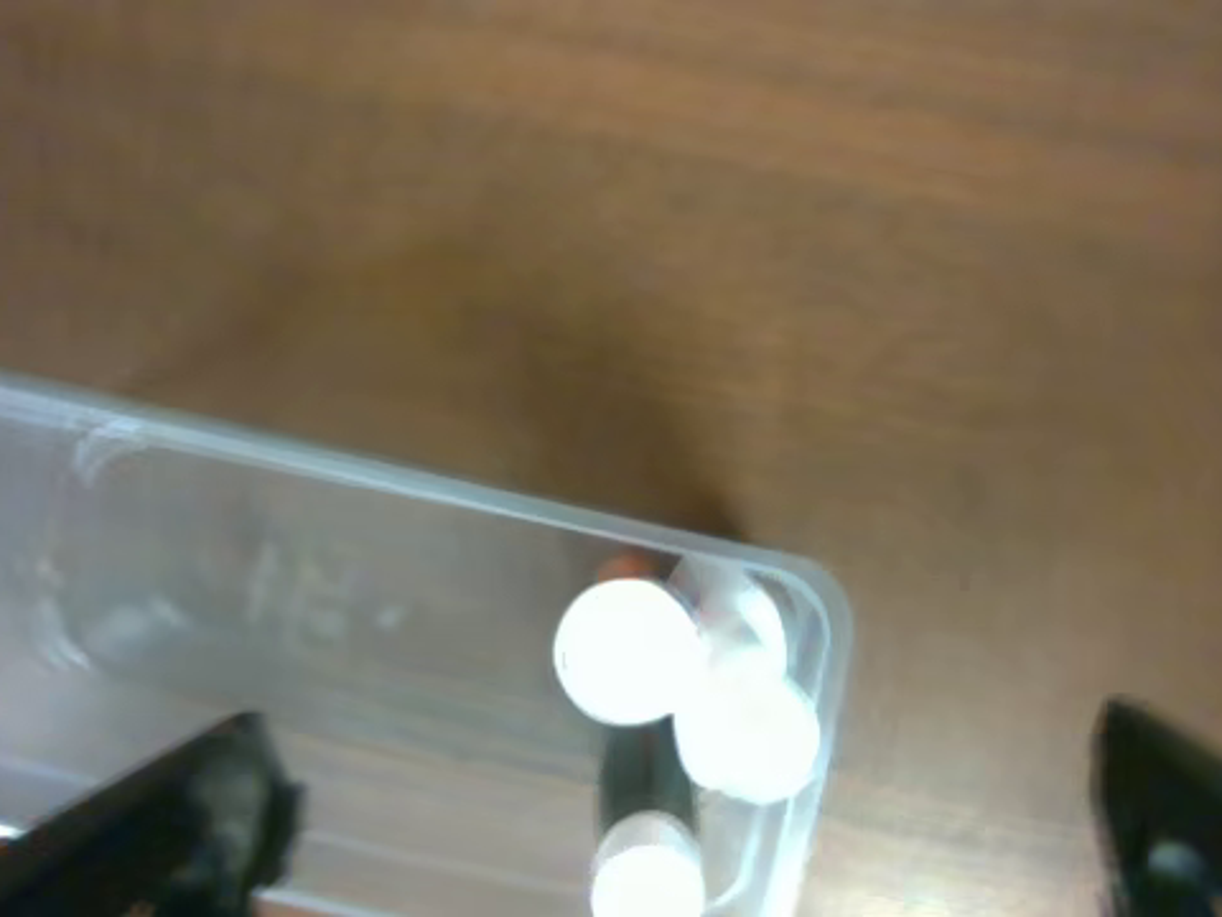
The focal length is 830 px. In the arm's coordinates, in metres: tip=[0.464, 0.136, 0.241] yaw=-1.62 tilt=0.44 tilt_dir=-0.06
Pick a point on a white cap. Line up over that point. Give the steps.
White cap: pixel (627, 648)
Going straight down, the gripper lands at: (650, 604)
Error right in the picture: about -0.004 m
Error up in the picture: about -0.011 m
Picture right, in the arm's axes = (cos(yaw), sin(yaw)) = (cos(-1.62), sin(-1.62)) = (-0.049, -0.999)
Picture up, in the arm's axes = (-sin(yaw), cos(yaw)) = (0.999, -0.049)
Move = error right * picture right + error up * picture up = -0.004 * (-0.049, -0.999) + (-0.011) * (0.999, -0.049) = (-0.011, 0.005) m
New position = tip + move = (0.464, 0.136) + (-0.011, 0.005) = (0.453, 0.141) m
Length of the move = sqrt((-0.011)^2 + 0.005^2) = 0.012 m
Lined up to begin with (within 0.02 m)? 0.012 < 0.02, so yes
